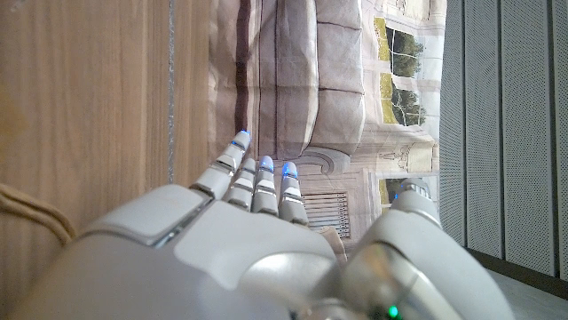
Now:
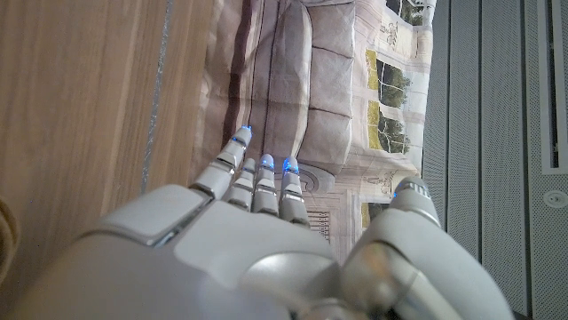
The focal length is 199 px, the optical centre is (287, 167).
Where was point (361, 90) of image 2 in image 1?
[372, 62]
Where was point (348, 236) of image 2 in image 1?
[367, 214]
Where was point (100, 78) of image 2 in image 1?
[122, 86]
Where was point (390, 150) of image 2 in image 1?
[406, 123]
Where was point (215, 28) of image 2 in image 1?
[215, 16]
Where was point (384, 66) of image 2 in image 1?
[394, 33]
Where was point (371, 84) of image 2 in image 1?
[382, 55]
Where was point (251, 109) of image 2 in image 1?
[260, 97]
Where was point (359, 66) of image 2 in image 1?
[368, 37]
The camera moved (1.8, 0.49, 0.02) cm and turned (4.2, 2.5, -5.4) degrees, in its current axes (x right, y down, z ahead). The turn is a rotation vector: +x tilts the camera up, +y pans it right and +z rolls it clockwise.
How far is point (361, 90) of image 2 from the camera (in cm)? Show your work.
In image 1: (372, 62)
Lens distortion: small, but non-square pixels can throw off triangulation
Depth by eye: about 64.0 cm
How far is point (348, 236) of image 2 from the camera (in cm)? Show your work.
In image 1: (367, 214)
Lens distortion: small
Corrected for the turn = (367, 214) rotated by (-4.2, -2.5, 5.4) degrees = (353, 236)
Disparity in x = 353 - 348 = 5 px, too small to triangulate
Depth by eye: about 65.4 cm
